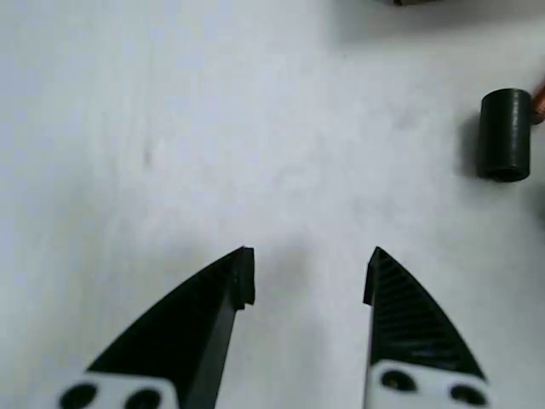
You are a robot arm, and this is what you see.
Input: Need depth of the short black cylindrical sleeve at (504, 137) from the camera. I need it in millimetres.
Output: about 146 millimetres
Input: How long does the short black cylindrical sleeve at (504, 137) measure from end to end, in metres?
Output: about 0.036 metres
